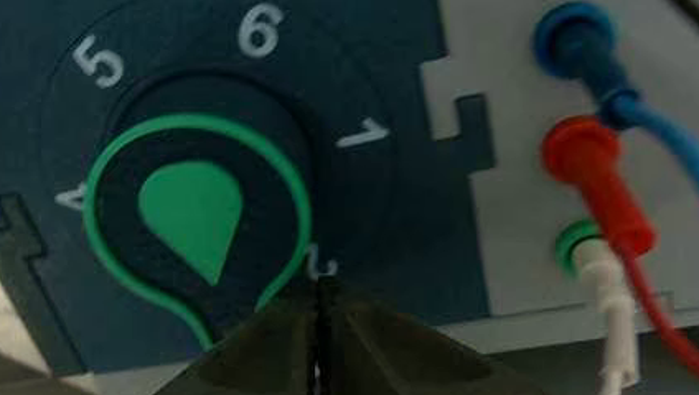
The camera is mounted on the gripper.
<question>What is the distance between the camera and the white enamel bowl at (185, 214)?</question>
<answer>white enamel bowl not visible</answer>
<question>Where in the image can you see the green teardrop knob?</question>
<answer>(195, 218)</answer>
